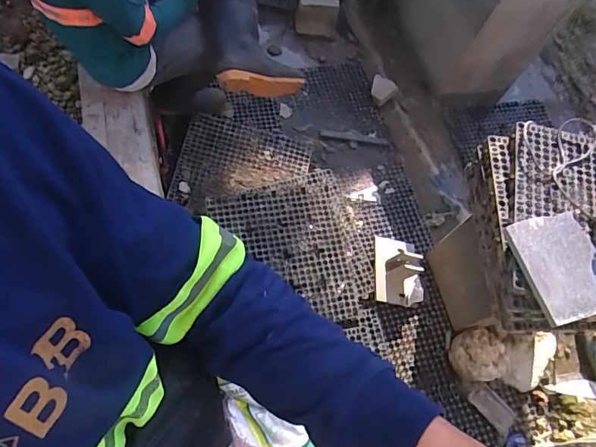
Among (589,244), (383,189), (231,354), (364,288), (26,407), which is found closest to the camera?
(26,407)

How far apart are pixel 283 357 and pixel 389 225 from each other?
4.754 feet

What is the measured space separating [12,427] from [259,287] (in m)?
0.21

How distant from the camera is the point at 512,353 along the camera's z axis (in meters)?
1.54

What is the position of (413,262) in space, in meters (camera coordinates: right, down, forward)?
(0.392, 0.137, 1.548)

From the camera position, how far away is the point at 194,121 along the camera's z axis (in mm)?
1703

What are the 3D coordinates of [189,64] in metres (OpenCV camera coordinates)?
(-0.367, -0.529, 1.489)

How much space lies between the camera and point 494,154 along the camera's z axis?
125.3 cm

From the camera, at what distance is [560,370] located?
156.6 cm

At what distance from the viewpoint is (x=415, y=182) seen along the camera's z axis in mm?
1855

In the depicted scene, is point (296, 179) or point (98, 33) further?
point (296, 179)

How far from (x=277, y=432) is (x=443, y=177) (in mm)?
1269

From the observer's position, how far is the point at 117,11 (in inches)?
47.71

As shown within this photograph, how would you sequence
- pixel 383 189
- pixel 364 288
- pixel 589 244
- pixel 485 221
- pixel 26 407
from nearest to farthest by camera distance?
pixel 26 407, pixel 589 244, pixel 485 221, pixel 364 288, pixel 383 189

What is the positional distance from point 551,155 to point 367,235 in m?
0.66

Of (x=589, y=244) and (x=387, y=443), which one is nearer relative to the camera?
(x=387, y=443)

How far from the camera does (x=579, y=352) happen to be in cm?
156.3

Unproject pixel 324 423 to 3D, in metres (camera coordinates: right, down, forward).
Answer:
(0.020, 0.151, 0.328)

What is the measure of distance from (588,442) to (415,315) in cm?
62.8

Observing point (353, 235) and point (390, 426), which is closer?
point (390, 426)

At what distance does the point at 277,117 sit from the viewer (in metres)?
1.89

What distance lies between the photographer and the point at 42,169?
8.90 inches

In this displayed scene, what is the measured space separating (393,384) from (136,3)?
1.28m
